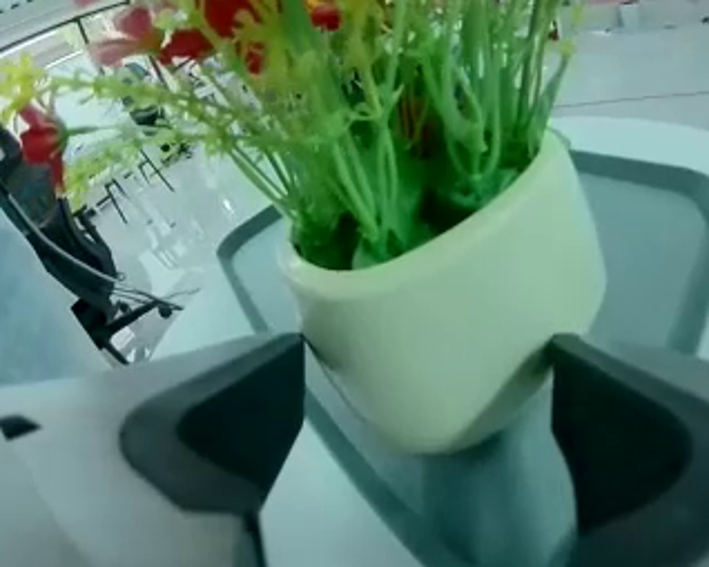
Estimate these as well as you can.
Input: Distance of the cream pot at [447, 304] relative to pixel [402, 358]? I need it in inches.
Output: 0.7 in
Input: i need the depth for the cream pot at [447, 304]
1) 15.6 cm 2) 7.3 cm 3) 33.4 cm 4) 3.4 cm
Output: 2) 7.3 cm
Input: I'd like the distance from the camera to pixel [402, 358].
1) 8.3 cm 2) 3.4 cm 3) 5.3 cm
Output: 1) 8.3 cm
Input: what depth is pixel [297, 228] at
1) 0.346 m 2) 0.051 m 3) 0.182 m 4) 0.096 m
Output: 4) 0.096 m
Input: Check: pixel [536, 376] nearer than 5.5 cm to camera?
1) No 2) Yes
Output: 1) No
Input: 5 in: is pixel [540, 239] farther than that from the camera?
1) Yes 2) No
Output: 2) No
